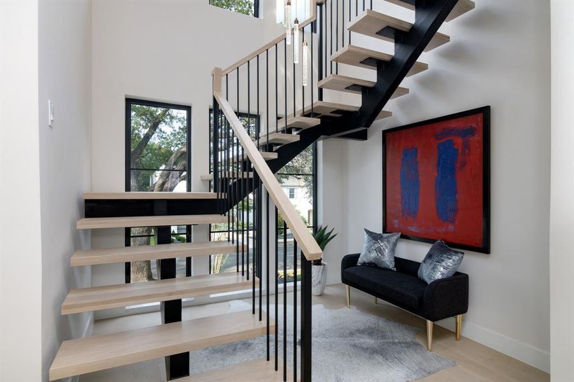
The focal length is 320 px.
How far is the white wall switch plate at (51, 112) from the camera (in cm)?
160.7
